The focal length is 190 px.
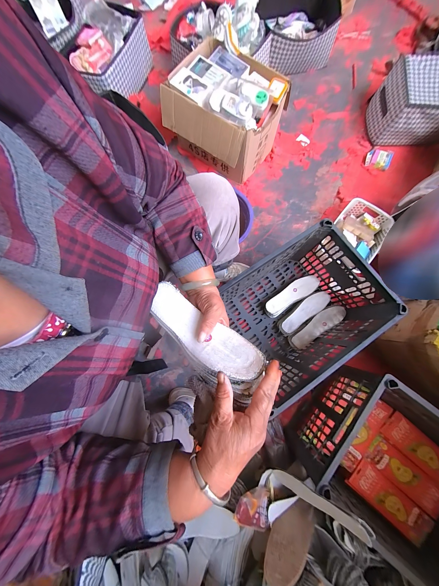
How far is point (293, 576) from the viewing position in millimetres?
424

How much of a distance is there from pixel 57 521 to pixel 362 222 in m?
1.143

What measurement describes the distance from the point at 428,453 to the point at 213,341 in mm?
873

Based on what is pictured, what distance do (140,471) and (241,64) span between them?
1195mm

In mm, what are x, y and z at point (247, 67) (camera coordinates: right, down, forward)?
(105, -849, 719)

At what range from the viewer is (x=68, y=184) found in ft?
0.570

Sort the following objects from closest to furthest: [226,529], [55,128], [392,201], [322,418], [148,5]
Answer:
[55,128] < [226,529] < [322,418] < [392,201] < [148,5]

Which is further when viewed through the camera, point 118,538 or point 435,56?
point 435,56

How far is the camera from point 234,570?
48.4 centimetres

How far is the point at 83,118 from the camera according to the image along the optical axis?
0.157 m

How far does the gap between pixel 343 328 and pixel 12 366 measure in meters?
0.791

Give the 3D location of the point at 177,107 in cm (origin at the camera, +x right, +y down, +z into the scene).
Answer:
(-16.4, -72.0, 74.1)

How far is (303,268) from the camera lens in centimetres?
81.1

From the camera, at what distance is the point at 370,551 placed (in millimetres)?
482

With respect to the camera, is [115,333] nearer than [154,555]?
Yes

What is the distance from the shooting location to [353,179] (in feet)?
3.022

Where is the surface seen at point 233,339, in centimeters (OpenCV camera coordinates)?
(2.3, 7.4, 30.5)

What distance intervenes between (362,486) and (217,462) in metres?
0.740

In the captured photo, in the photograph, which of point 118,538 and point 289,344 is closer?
point 118,538

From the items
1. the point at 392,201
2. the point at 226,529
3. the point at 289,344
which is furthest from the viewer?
the point at 392,201

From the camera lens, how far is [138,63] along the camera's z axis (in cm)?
108.3

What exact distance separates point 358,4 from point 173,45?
47.70 inches

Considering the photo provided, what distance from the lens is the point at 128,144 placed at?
0.720ft
